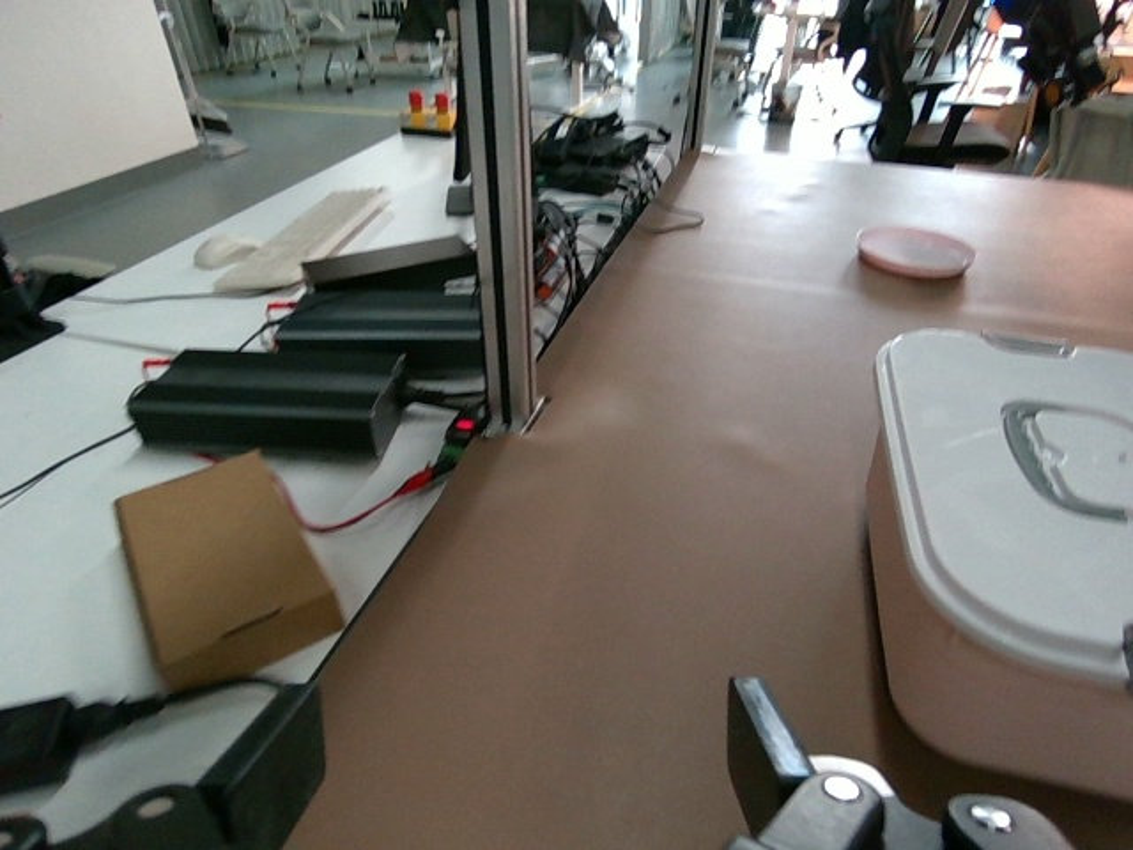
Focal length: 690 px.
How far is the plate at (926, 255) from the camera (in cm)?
103.2
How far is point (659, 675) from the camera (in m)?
0.483
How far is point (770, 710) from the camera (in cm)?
13.2
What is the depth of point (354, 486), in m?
0.643
